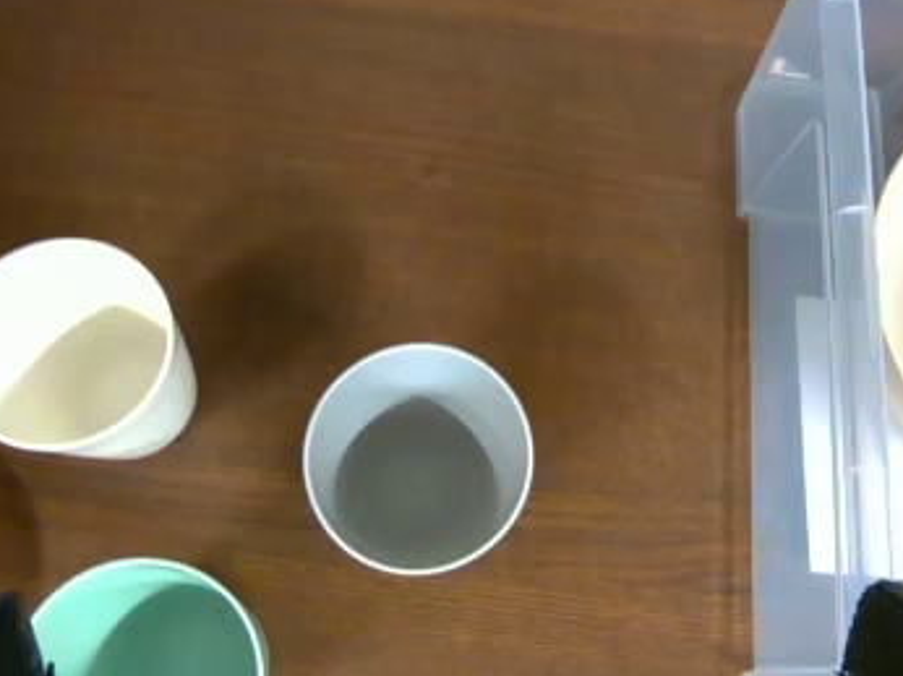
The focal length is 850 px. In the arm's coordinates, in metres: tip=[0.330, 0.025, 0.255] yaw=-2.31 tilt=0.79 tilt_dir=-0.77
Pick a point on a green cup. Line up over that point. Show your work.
Green cup: at (152, 643)
Where the gripper would land: (427, 628)
Error right in the picture ≈ -0.109 m
Error up in the picture ≈ -0.007 m
Picture right, in the arm's axes = (cos(yaw), sin(yaw)) = (cos(-2.31), sin(-2.31)) = (-0.674, -0.739)
Picture up, in the arm's axes = (-sin(yaw), cos(yaw)) = (0.739, -0.674)
Move = error right × picture right + error up × picture up = -0.109 × (-0.674, -0.739) + (-0.007) × (0.739, -0.674) = (0.068, 0.085) m
Target = tip + move = (0.330, 0.025) + (0.068, 0.085) = (0.398, 0.110) m
Length of the move = √(0.068² + 0.085²) = 0.109 m
Lined up before moving (within 0.02 m)? 0.109 ≥ 0.02, so no
